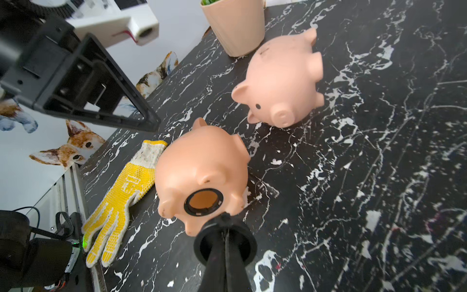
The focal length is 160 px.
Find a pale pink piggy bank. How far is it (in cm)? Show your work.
Location: (283, 83)
Edges: (267, 41), (290, 125)
Apparent span = sqrt((290 - 267)^2 + (125 - 41)^2) = 87 px
True span: about 10.5 cm
Depth = focal length * true span / apparent span = 160 * 10.5 / 87 = 19.3 cm
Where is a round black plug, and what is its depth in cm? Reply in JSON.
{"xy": [201, 244], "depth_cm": 8.8}
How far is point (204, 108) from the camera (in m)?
0.365
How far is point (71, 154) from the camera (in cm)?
49.9
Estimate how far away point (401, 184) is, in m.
0.167
